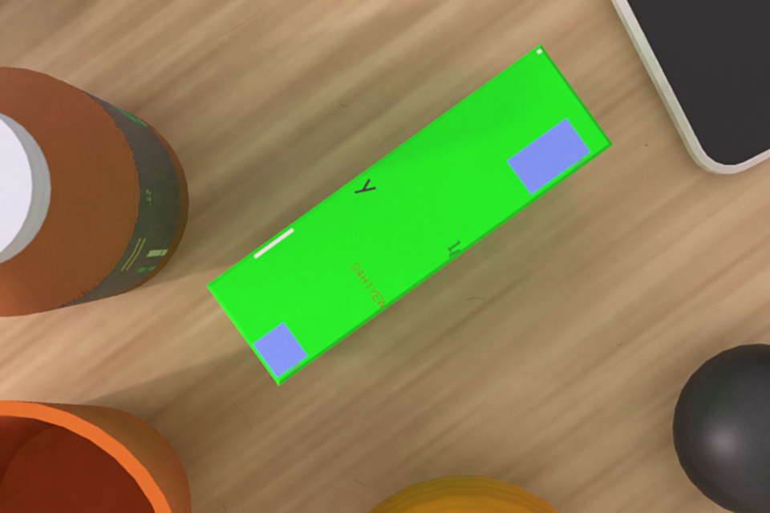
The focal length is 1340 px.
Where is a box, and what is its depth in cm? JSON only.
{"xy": [410, 215], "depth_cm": 27.7}
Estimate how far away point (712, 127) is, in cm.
33.9
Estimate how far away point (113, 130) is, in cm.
26.9
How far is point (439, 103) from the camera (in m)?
0.35
